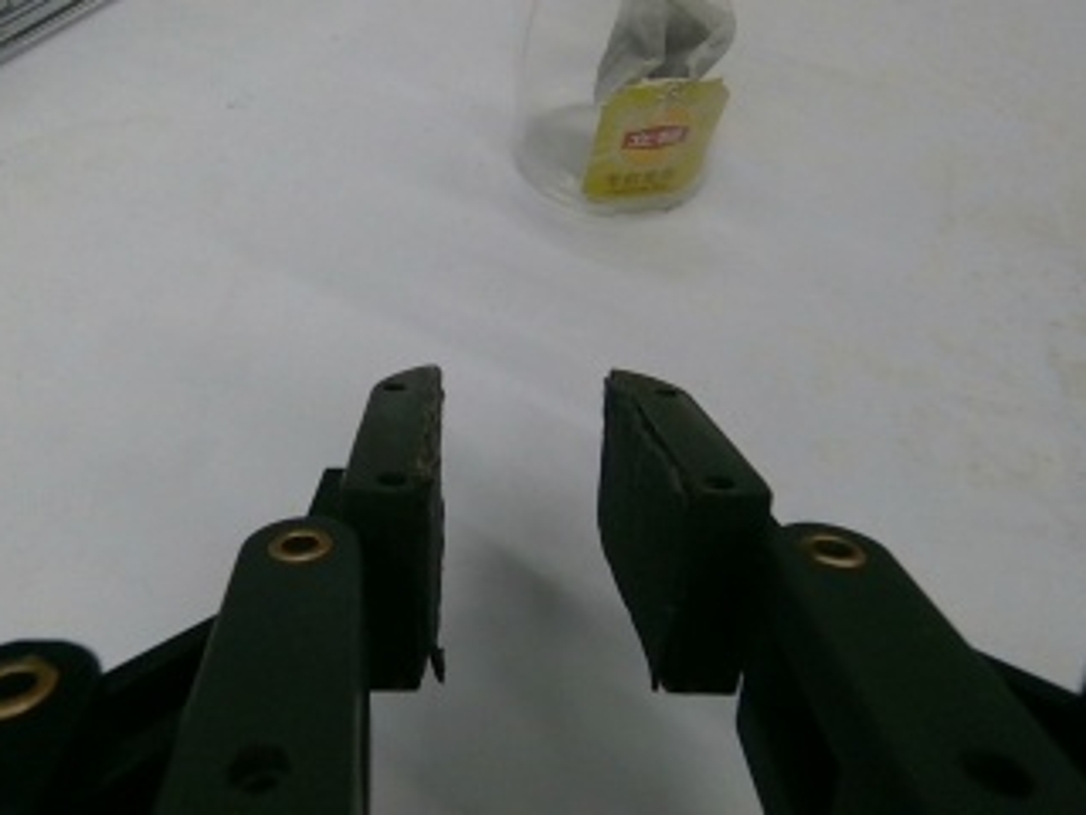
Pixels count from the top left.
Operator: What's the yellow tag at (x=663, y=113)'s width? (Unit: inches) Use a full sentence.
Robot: The yellow tag at (x=663, y=113) has a width of 1.0 inches.
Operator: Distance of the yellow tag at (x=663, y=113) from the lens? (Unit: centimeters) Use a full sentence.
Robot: From where the picture was taken, the yellow tag at (x=663, y=113) is about 15.3 centimeters away.
